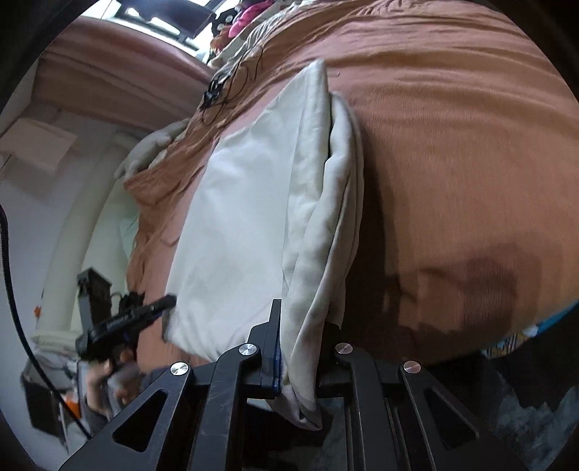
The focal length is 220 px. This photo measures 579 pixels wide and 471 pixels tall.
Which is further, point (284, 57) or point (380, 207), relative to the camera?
point (284, 57)

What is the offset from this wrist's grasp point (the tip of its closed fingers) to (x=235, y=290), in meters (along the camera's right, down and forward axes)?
(-0.052, 0.001, 0.067)

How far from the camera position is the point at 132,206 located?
1.243 m

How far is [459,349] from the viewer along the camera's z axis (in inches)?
3.58

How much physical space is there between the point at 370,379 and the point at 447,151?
16.3 centimetres

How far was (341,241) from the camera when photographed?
0.310 ft

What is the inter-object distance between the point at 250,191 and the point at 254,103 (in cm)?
45.3

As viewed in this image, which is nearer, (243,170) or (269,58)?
(243,170)

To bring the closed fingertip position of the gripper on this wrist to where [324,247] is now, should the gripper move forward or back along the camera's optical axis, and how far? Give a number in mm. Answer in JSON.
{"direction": "back", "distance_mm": 38}

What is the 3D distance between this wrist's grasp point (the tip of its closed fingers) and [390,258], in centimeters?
7.3

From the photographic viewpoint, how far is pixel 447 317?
103 millimetres

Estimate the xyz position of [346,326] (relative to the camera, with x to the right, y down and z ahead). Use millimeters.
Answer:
(39, 53, 145)

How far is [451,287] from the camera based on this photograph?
0.107 m

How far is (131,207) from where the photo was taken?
1238 mm

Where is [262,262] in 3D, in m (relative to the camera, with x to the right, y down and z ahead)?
(-0.024, 0.010, 0.182)

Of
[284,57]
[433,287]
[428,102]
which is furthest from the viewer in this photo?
[284,57]

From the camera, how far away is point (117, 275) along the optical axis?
1053mm

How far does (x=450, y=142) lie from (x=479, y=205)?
0.192ft

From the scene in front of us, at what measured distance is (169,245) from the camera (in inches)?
24.07

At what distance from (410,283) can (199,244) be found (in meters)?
0.255

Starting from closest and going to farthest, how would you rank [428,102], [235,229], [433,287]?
[433,287] → [428,102] → [235,229]

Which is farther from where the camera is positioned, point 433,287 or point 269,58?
point 269,58

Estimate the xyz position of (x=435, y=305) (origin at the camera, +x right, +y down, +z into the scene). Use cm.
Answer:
(8.7, 3.3, 11.1)

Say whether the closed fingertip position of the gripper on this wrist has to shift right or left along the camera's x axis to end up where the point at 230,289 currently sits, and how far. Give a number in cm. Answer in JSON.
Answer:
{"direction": "left", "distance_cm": 5.8}

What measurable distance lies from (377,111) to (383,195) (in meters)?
0.105

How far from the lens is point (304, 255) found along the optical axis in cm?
9.3

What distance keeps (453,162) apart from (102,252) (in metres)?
1.605
